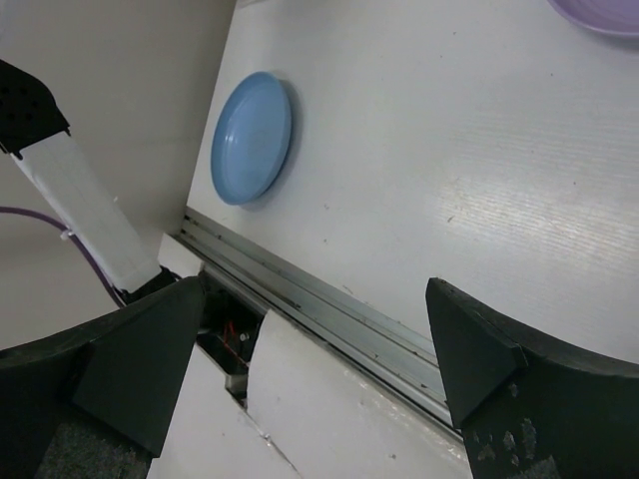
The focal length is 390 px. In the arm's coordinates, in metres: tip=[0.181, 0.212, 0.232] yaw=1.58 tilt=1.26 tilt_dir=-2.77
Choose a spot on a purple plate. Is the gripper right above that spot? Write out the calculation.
Purple plate: pixel (609, 17)
Going straight down, the gripper lands at: (533, 306)
Gap right in the picture ≈ 0.074 m
Gap up in the picture ≈ 0.199 m
Picture right, in the arm's axes = (cos(yaw), sin(yaw)) = (cos(1.58), sin(1.58)) = (-0.009, 1.000)
Picture up, in the arm's axes = (-sin(yaw), cos(yaw)) = (-1.000, -0.009)
Move = gap right × picture right + gap up × picture up = 0.074 × (-0.009, 1.000) + 0.199 × (-1.000, -0.009) = (-0.200, 0.072) m
New position = tip + move = (0.181, 0.212) + (-0.200, 0.072) = (-0.019, 0.284) m
Length of the move = √((-0.200)² + 0.072²) = 0.213 m
Lined up (within 0.02 m)? 0.213 ≥ 0.02, so no
